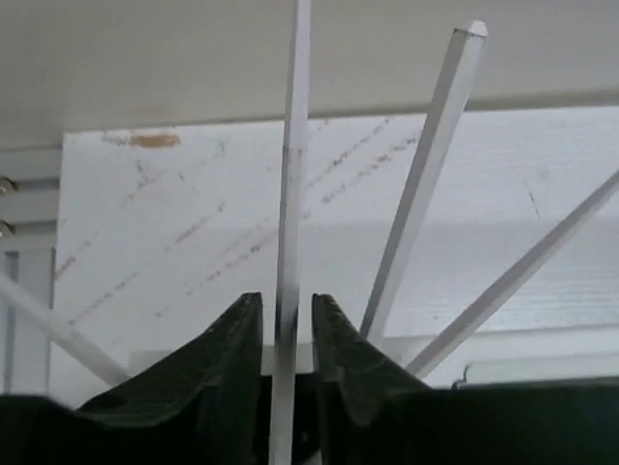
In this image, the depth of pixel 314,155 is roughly 328 millimeters.
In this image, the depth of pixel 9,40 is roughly 243 millimeters.
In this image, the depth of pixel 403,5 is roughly 248 millimeters.
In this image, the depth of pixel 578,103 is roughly 351 millimeters.
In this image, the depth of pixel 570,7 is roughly 261 millimeters.
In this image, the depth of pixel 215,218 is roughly 313 millimeters.
